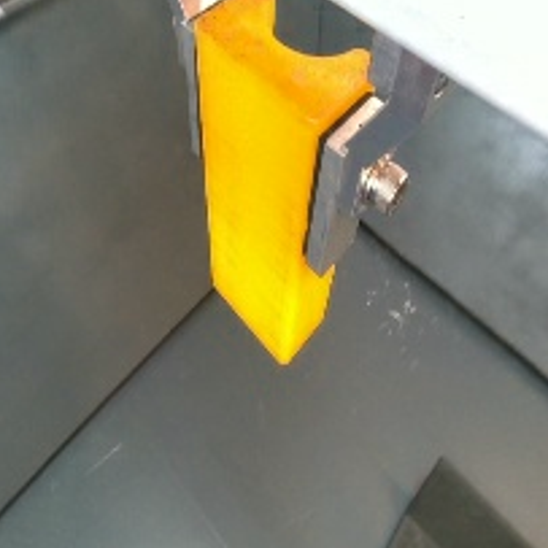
Q: If I'm looking through this camera, how far away is the surface at <120, 406>? Measure in centimeters. Round it. Don't use digits.
A: Thirty-three centimetres
Q: I need to know if the surface at <176, 454> is closer than 20 centimetres to the camera. (yes/no)
A: No
Q: What's the range from the camera to the surface at <317, 95>? Measure in centimeters. Round it. Don't use digits.
A: Eleven centimetres
Q: Let me check the distance from the surface at <271, 279> to the surface at <120, 406>. Measure in centimeters. Round it. Don't use digits.
A: Twenty-three centimetres
